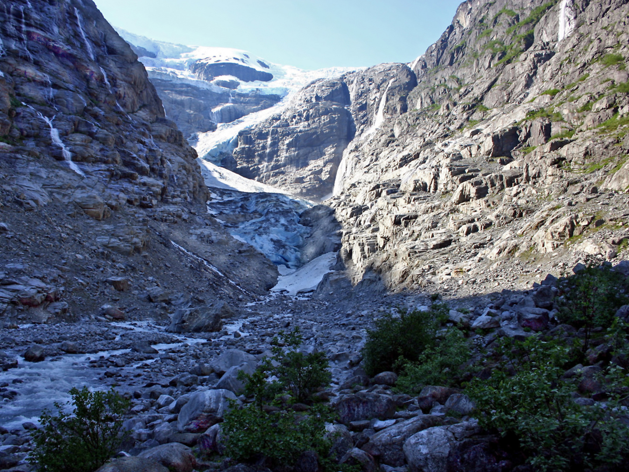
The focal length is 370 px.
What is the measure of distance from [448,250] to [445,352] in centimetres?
2161

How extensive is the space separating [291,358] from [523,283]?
50.8 ft

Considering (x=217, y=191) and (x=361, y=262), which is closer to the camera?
(x=361, y=262)

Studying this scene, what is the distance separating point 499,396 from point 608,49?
5543 centimetres

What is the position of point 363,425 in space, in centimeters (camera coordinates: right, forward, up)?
(77, 602, -304)

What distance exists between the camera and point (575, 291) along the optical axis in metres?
8.72

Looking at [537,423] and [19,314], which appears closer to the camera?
[537,423]

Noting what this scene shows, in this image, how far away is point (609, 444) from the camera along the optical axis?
350 centimetres

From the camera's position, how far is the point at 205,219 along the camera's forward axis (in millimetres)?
49198

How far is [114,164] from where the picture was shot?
126ft

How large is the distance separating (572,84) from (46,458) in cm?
5655

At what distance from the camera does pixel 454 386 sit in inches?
292

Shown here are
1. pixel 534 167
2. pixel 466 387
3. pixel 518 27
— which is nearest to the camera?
pixel 466 387

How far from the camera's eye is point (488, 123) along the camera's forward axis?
5303 cm

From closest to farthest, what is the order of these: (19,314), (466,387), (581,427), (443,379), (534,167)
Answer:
(581,427) → (466,387) → (443,379) → (19,314) → (534,167)

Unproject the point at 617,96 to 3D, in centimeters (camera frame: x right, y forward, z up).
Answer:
(2728, 3469, 1259)

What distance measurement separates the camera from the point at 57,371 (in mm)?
10347

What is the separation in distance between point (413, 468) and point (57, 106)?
1843 inches

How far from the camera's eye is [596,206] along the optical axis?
2161cm

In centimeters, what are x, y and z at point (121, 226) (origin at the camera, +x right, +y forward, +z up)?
(-1503, 2863, 76)

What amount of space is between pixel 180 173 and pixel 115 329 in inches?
1570

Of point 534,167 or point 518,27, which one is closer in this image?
point 534,167

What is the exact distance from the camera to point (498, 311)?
1221 centimetres
